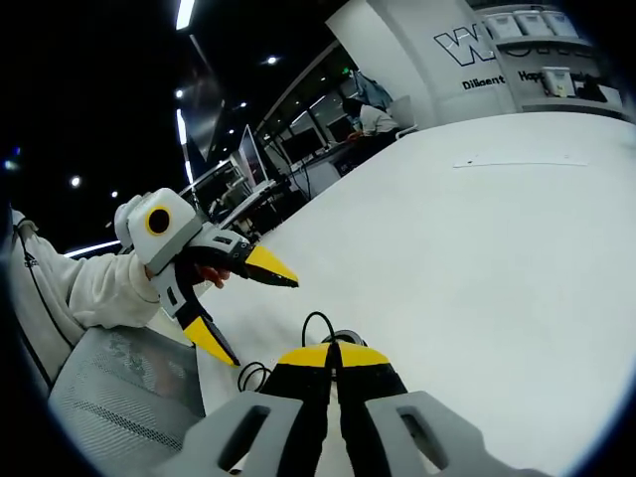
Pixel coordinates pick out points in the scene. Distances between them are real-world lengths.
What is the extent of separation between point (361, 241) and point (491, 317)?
0.214 metres

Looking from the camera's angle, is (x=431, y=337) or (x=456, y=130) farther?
(x=456, y=130)

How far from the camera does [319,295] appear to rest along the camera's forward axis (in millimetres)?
252

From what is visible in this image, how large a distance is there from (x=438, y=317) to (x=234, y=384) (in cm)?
22.5

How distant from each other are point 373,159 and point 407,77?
1797mm

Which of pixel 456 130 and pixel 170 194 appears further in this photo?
pixel 456 130

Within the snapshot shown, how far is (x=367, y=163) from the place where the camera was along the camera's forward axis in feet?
2.482

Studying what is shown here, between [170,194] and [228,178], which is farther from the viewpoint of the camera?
[228,178]

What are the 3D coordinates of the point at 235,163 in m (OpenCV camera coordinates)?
(-2.169, -1.899, 4.387)

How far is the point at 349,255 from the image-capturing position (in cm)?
29.1

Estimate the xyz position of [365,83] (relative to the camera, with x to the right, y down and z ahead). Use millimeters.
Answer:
(424, -1769, 1811)

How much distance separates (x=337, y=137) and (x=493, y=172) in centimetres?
333.5

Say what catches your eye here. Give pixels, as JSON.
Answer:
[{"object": "ring", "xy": [350, 337]}]

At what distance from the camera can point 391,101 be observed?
6.194ft

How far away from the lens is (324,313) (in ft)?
0.724

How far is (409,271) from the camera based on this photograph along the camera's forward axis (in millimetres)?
204

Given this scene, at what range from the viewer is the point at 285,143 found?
8.019ft

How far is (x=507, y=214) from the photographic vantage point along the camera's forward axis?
177mm
